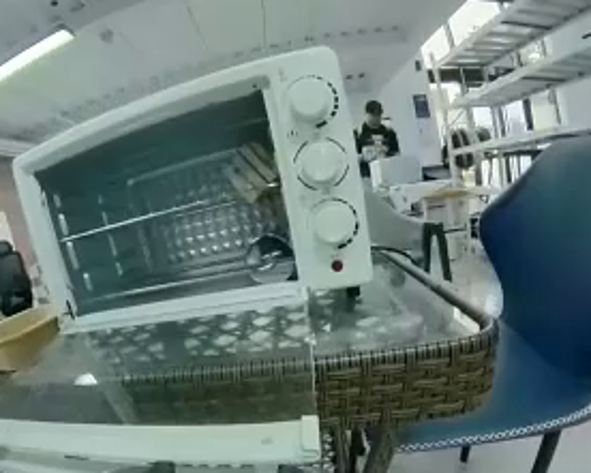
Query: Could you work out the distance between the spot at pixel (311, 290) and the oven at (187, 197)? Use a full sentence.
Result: A string stretched from the spot at pixel (311, 290) to the oven at (187, 197) would measure 34.8 cm.
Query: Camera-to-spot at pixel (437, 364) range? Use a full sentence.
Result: From the lens, the spot at pixel (437, 364) is about 22.5 cm away.
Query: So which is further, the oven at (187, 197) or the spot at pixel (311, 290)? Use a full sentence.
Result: Of the oven at (187, 197) and the spot at pixel (311, 290), the camera is farther from the oven at (187, 197).
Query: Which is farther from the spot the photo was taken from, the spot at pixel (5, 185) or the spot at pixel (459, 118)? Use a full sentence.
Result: Checking the spot at pixel (5, 185) against the spot at pixel (459, 118), the farther from the camera turns out to be the spot at pixel (459, 118).
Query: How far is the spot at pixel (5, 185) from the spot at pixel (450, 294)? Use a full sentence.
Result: As the crow flies, the spot at pixel (5, 185) to the spot at pixel (450, 294) is 508.0 cm.
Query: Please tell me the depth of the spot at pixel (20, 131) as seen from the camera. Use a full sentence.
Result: Relative to the camera, the spot at pixel (20, 131) sits at a depth of 367.5 cm.
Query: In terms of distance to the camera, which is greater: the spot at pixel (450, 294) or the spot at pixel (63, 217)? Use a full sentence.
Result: Out of the spot at pixel (450, 294) and the spot at pixel (63, 217), the one further from the camera is the spot at pixel (63, 217).
